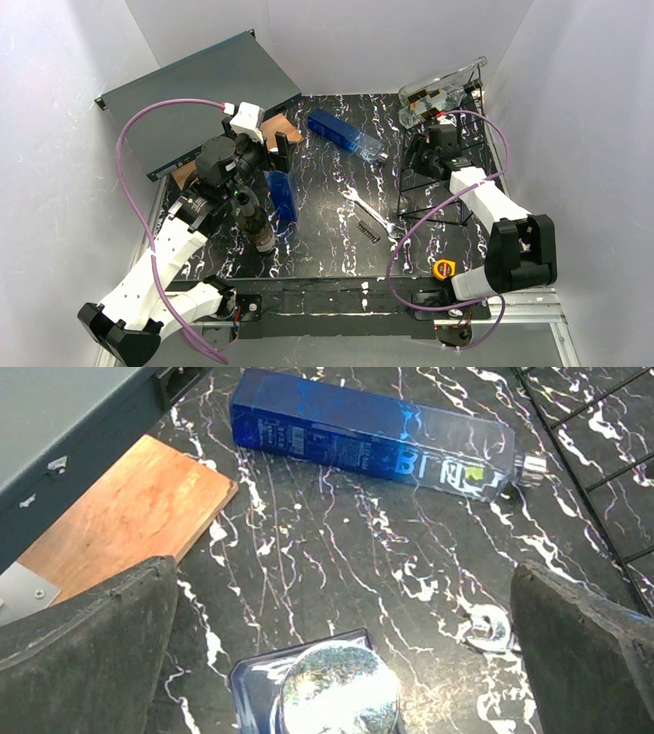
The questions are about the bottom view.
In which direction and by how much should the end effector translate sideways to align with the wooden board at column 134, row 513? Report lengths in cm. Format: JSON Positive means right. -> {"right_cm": -19.6}
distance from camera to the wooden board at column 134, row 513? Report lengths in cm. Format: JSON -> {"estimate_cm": 51.7}
